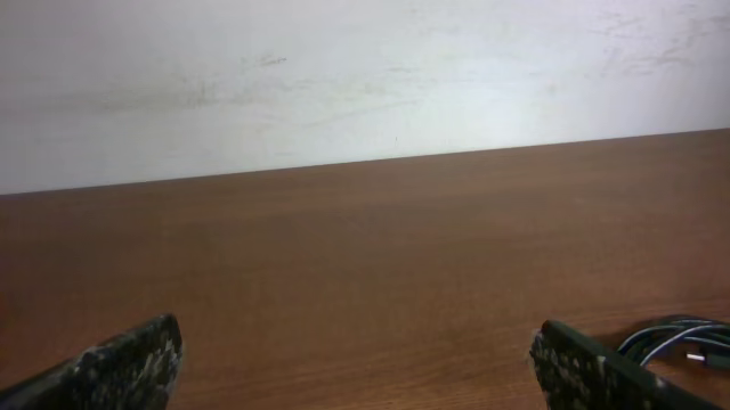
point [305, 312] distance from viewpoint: 34 cm.
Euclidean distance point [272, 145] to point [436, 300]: 39 cm.
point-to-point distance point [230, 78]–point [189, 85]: 6 cm.
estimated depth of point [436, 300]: 34 cm.
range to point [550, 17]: 56 cm.
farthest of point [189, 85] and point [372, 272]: Point [189, 85].
